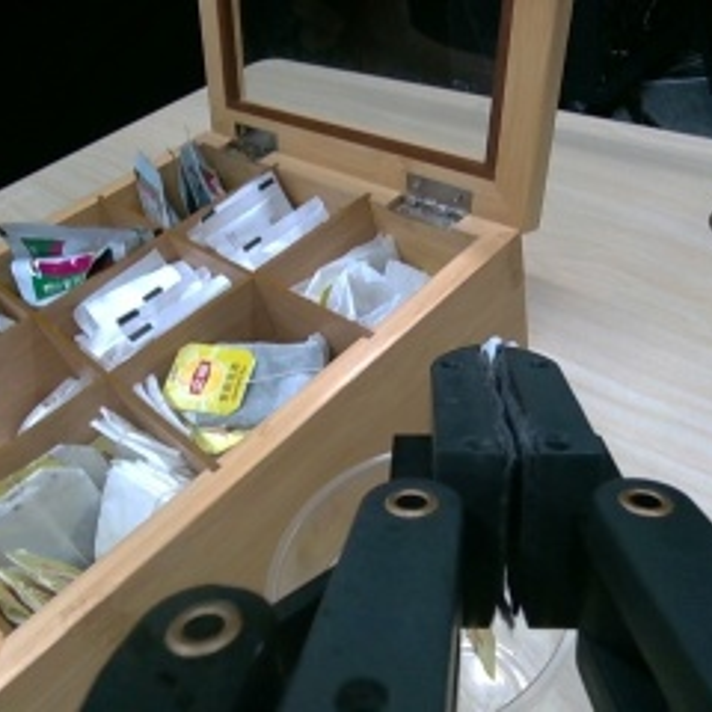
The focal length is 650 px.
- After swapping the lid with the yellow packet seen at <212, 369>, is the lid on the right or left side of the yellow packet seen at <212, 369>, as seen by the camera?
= left
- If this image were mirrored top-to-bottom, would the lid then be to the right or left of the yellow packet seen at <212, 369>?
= right
